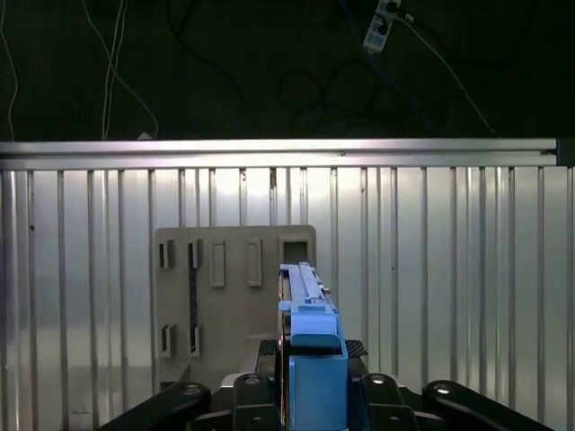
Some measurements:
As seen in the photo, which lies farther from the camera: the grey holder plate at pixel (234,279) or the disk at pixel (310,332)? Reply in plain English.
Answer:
The grey holder plate is deeper.
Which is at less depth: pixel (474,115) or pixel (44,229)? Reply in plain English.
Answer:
Pixel (44,229) is nearer the lens.
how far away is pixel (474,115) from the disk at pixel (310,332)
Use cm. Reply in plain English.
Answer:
About 143.7 cm.
